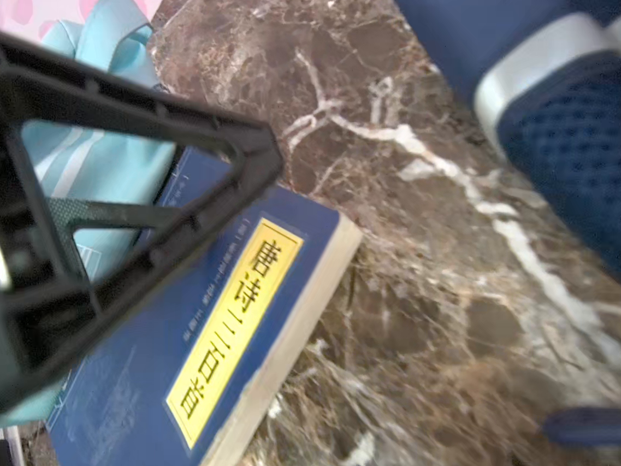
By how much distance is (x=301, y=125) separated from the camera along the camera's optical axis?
0.19 meters

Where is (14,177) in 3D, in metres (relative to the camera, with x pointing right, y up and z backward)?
(-0.056, 0.010, -0.066)

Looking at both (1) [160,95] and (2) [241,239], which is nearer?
(1) [160,95]

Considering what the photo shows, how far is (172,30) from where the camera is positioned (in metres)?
0.30

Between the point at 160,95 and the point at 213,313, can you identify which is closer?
the point at 160,95

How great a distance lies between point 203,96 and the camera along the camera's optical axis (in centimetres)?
24.3

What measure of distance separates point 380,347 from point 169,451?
98 mm

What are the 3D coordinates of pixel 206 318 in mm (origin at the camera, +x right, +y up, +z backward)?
(-47, -37, -160)

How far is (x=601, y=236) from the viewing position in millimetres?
79

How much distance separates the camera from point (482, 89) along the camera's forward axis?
0.10 metres

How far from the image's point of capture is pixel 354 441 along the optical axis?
125mm

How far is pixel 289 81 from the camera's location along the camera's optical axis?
7.97 inches

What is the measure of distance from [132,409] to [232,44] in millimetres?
211

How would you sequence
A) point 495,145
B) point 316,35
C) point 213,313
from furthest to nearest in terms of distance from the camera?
point 316,35, point 213,313, point 495,145

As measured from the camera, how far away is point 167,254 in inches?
3.11

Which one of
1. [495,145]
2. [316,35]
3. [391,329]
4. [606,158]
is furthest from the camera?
[316,35]

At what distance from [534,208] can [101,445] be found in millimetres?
214

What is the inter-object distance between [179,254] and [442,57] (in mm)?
97

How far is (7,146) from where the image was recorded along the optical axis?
6.6 centimetres

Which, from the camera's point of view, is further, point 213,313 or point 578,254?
point 213,313

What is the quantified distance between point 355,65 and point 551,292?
12.3cm

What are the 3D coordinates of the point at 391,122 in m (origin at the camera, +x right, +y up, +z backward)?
(0.033, 0.042, -0.161)

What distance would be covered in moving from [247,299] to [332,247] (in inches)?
1.67
